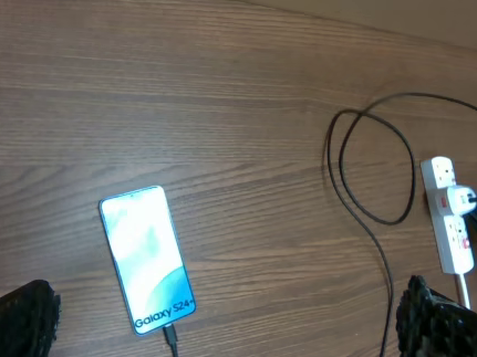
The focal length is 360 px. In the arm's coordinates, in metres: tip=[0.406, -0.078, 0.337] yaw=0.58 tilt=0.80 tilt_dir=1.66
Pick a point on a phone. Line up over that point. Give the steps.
Phone: pixel (138, 223)
Going straight down, the gripper lands at: (96, 267)
Error right in the picture: about 0.040 m
Error up in the picture: about 0.049 m
Picture right, in the arm's axes = (cos(yaw), sin(yaw)) = (cos(0.58), sin(0.58)) = (0.836, 0.548)
Picture up, in the arm's axes = (-sin(yaw), cos(yaw)) = (-0.548, 0.836)
Move = error right * picture right + error up * picture up = 0.040 * (0.836, 0.548) + 0.049 * (-0.548, 0.836) = (0.007, 0.063) m
Goal = tip + move = (0.406, -0.078) + (0.007, 0.063) = (0.413, -0.015) m
Distance to move = sqrt(0.007^2 + 0.063^2) = 0.063 m
Lined up before the move (within 0.02 m)? 0.063 >= 0.02, so no
